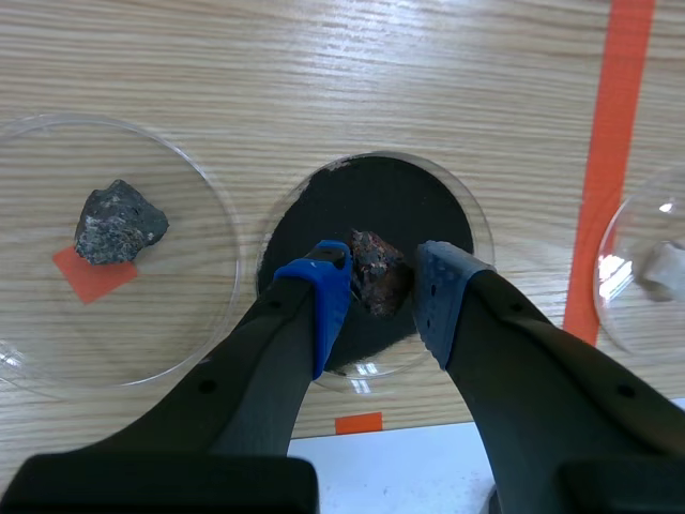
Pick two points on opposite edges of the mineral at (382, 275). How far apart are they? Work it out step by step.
True size ≈ 2.9 cm
Opposite edges: (377, 235), (388, 314)
Size in the image = √((388 − 377)² + (314 − 235)²) = 80 px
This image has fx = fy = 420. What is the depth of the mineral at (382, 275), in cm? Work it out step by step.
Distance from the camera = focal length × true size / size in the image = 420 × 2.9 / 80 = 15.2 cm
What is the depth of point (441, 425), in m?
0.185
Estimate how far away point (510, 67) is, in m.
0.161
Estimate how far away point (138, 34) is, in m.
0.133
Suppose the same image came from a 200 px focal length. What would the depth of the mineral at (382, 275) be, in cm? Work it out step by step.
Distance from the camera = focal length × true size / size in the image = 200 × 2.9 / 80 = 7.2 cm
